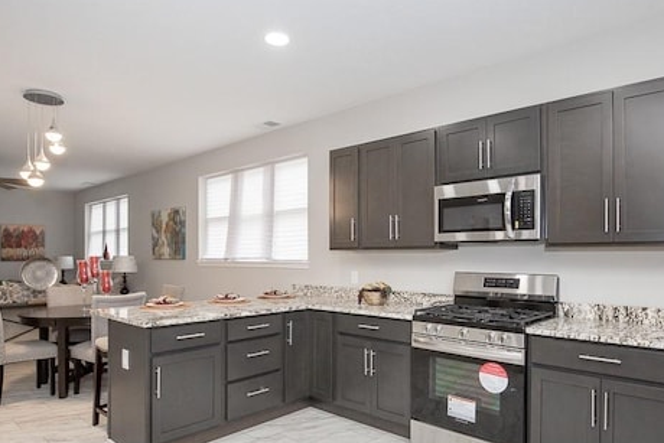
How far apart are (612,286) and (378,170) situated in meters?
1.89

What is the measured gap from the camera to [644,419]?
6.93 ft

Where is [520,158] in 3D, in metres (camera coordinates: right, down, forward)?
(1.20, -0.40, 2.97)

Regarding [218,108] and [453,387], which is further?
[218,108]

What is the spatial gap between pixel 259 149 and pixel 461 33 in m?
3.11

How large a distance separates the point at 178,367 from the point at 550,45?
128 inches

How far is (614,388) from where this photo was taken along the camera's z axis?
2210 millimetres

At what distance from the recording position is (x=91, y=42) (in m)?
3.24

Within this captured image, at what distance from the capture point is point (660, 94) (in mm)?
2458

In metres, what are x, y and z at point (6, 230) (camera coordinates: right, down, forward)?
(-6.59, 0.21, 9.91)

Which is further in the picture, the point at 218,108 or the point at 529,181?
the point at 218,108

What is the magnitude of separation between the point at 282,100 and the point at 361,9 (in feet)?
5.57

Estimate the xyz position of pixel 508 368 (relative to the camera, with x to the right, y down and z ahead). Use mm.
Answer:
(1011, 842, 2577)

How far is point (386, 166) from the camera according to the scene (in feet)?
12.5

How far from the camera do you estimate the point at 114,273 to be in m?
7.66

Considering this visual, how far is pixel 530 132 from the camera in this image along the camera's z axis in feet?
9.64

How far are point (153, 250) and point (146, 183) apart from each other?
1.12 meters

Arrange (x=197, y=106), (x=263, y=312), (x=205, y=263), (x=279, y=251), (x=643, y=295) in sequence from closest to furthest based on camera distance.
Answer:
(x=643, y=295), (x=263, y=312), (x=197, y=106), (x=279, y=251), (x=205, y=263)

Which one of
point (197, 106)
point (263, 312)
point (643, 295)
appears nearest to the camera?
point (643, 295)

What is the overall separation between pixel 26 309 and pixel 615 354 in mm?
5827

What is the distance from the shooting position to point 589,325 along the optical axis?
262cm

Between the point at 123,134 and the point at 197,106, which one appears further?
the point at 123,134

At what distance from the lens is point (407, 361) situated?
125 inches
